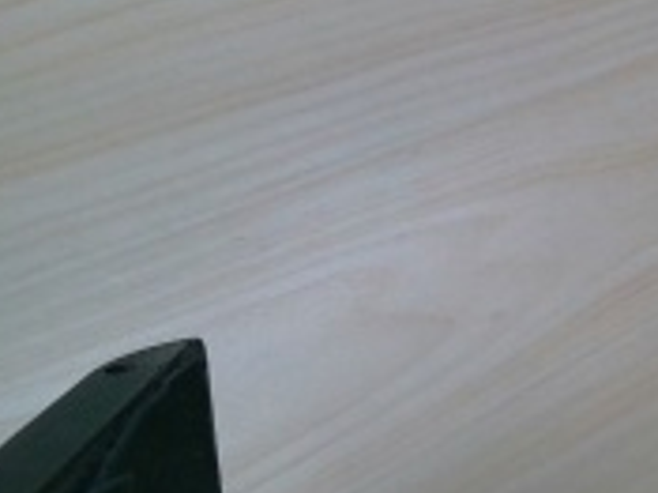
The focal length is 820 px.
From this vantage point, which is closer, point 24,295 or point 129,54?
point 24,295

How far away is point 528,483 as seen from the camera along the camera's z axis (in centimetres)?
22.0

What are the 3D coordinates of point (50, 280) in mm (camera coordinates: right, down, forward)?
(-69, 9, 222)

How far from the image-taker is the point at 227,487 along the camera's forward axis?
8.28 inches

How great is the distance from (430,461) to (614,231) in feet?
0.307

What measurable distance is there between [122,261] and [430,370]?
87 mm

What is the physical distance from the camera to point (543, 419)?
8.90 inches

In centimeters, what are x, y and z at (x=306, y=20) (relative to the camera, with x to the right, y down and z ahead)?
(-0.5, -6.6, 25.5)

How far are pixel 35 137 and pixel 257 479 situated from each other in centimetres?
10.7

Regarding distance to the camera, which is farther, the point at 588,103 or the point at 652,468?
the point at 588,103

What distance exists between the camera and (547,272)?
24.0 centimetres

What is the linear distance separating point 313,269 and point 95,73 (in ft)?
0.259

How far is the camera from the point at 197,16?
25.0cm

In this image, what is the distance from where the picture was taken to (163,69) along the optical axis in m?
0.244

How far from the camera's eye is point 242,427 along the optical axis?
0.707 feet

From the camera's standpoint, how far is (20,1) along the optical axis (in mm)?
244

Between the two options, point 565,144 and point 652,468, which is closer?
point 652,468

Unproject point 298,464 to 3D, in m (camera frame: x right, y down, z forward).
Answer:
(-0.007, 0.057, 0.214)

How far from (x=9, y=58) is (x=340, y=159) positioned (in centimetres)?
9.0

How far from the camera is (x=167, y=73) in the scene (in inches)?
9.59

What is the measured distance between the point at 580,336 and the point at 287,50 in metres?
0.121
